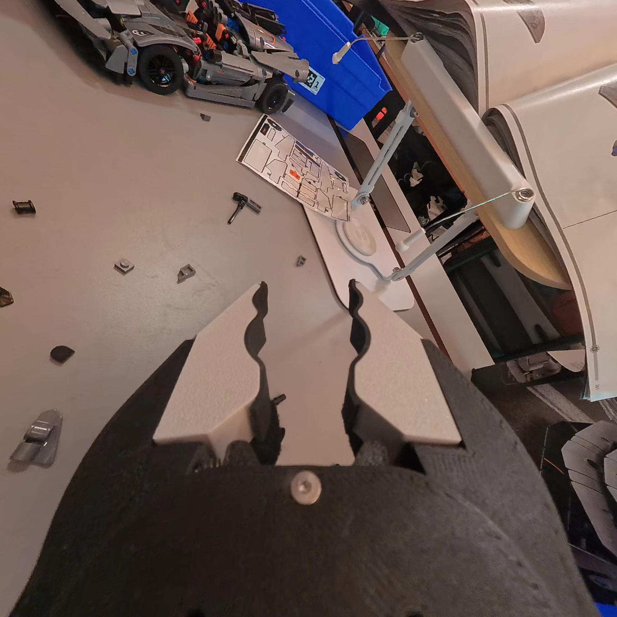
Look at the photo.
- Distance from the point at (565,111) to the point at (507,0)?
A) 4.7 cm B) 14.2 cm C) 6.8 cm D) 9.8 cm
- D) 9.8 cm
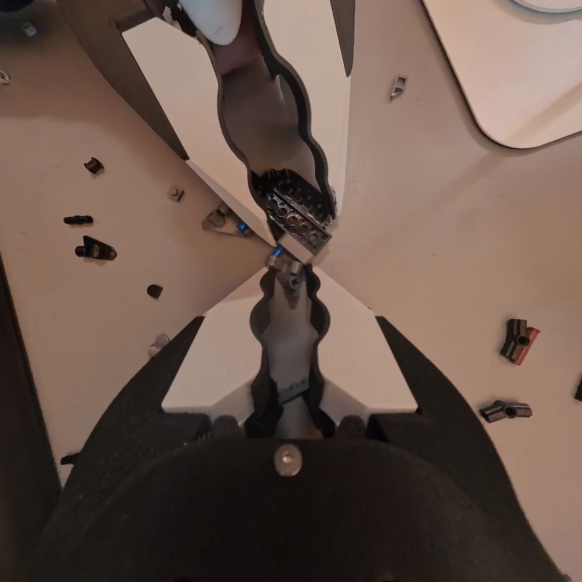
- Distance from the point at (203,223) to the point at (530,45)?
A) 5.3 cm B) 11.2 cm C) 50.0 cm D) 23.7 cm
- D) 23.7 cm
